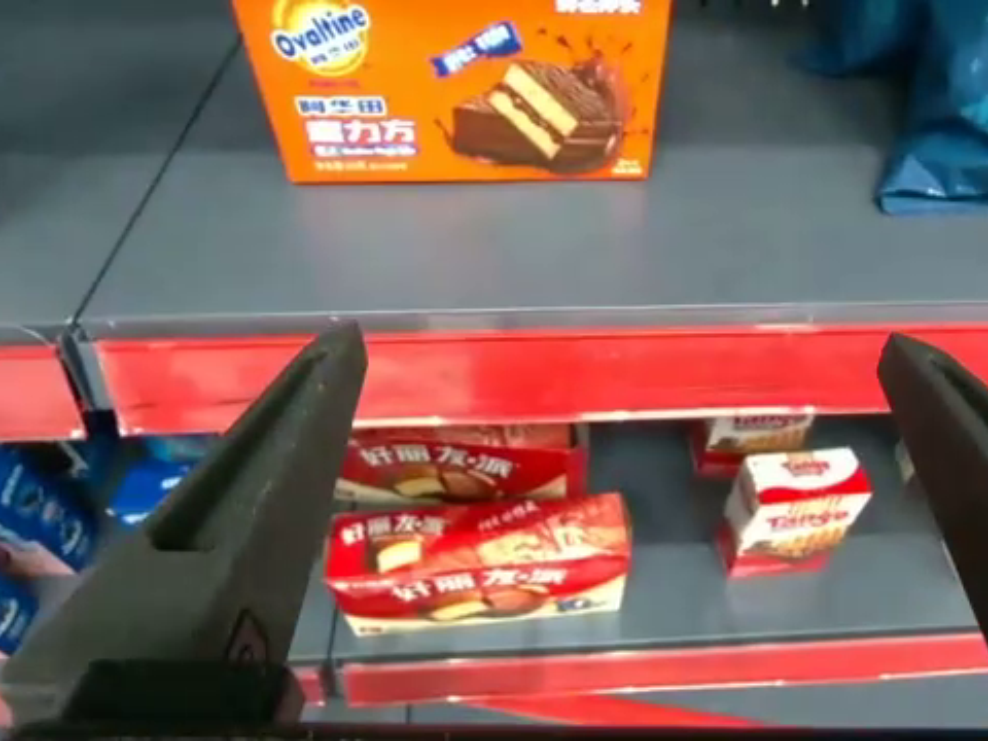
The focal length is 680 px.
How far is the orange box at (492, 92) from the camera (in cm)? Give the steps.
True size ≈ 16.9 cm
Edge pixels: (260, 92), (659, 92)
Size in pixels = 659 − 260 = 399 px
Depth = focal length × true size ÷ size in pixels = 680 × 16.9 ÷ 399 = 28.8 cm
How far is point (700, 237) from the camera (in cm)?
29.8
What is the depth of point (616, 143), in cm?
31.0
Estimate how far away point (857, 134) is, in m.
0.358
